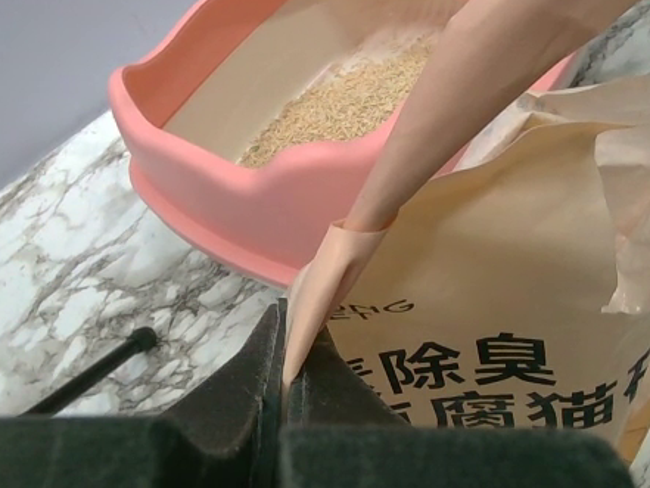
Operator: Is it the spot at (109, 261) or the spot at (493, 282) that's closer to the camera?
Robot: the spot at (493, 282)
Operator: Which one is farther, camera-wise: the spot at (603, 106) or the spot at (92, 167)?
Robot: the spot at (92, 167)
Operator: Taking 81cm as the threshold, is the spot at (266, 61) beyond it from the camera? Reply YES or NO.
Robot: NO
